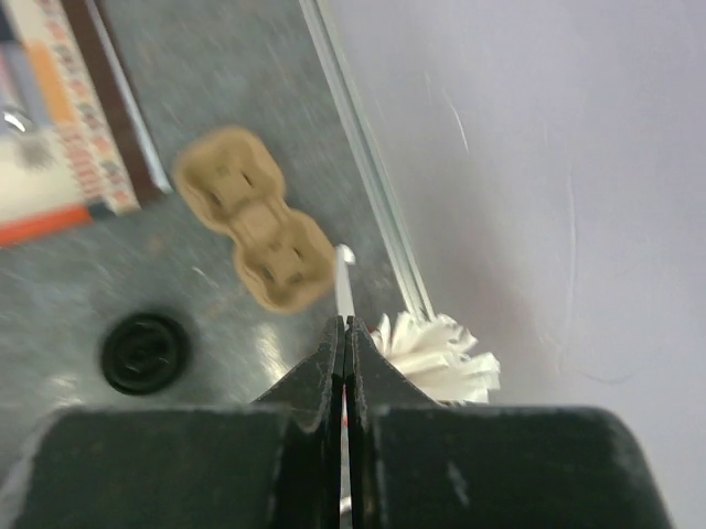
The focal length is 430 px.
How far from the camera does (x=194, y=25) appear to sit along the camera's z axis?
0.533m

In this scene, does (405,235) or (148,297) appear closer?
(148,297)

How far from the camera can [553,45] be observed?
302 mm

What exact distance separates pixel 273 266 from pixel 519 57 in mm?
334

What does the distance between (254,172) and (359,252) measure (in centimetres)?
16.6

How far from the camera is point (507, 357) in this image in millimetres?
486

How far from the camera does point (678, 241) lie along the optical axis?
10.63 inches

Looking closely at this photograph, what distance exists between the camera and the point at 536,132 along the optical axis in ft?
1.122

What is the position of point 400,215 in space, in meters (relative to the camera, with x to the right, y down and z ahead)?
(0.069, -0.069, 0.598)

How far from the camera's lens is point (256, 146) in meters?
0.484

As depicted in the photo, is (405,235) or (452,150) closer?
(452,150)

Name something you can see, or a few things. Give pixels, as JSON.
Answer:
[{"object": "thin white stick", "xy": [344, 281]}]

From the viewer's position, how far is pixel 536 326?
421 millimetres

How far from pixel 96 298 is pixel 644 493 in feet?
1.786

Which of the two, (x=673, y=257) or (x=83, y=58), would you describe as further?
(x=83, y=58)

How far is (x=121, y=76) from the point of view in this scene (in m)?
0.505

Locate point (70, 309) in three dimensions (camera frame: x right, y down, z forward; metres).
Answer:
(-0.310, 0.048, 0.472)

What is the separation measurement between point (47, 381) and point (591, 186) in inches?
21.88
